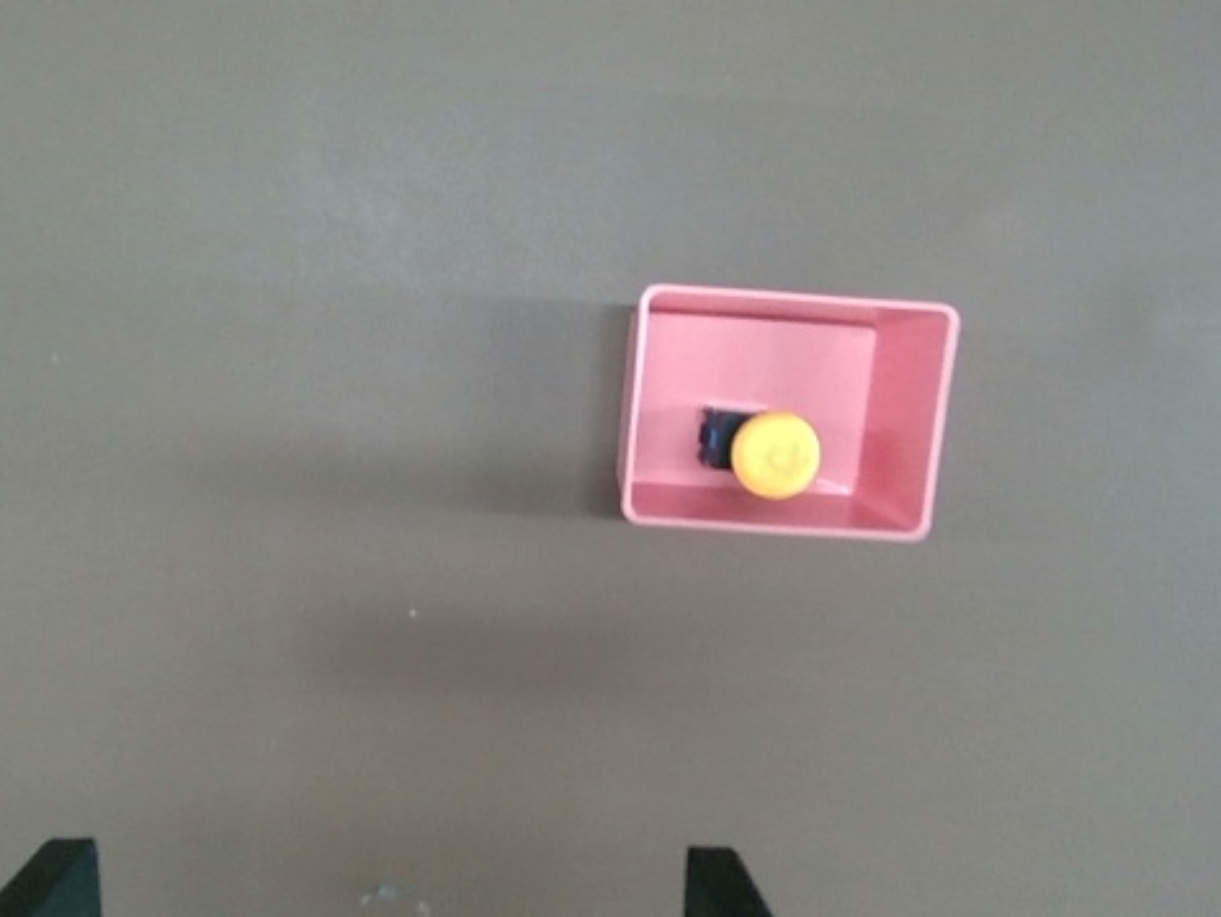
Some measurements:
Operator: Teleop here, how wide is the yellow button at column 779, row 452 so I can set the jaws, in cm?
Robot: about 3.9 centimeters
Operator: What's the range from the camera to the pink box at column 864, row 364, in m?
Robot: about 0.516 meters
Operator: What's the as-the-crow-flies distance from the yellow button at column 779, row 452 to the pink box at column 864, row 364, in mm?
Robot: about 110 millimeters
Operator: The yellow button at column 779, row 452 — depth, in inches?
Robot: about 17.5 inches
